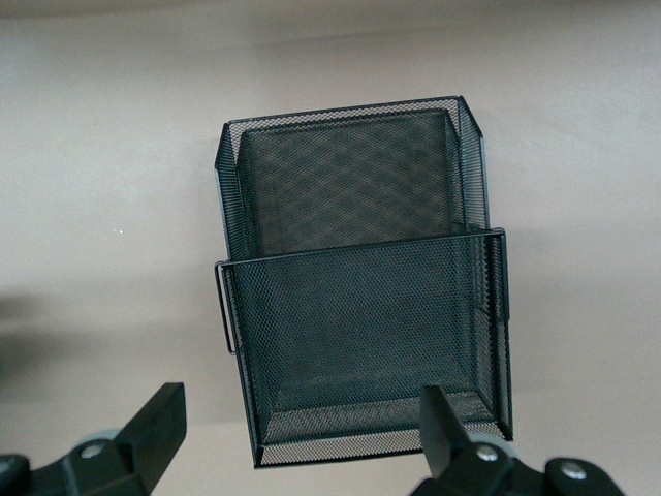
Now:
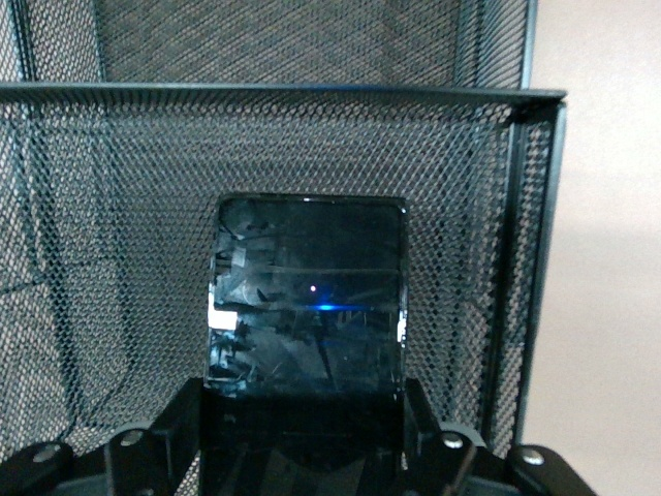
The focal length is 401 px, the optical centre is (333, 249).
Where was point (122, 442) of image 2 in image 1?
on the gripper
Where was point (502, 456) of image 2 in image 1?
on the gripper
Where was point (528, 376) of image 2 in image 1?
[509, 333]
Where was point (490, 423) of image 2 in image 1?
[498, 358]
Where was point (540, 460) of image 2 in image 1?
on the gripper
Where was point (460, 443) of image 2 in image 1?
on the gripper
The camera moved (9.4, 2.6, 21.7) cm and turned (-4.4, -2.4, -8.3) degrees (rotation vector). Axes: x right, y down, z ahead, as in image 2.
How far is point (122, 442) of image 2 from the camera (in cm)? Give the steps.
Match in image 1: it moves with the camera, so can't triangulate
Estimated depth ≈ 10.8 cm
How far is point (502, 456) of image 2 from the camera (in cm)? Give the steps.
Match in image 1: it moves with the camera, so can't triangulate
Estimated depth ≈ 15.6 cm
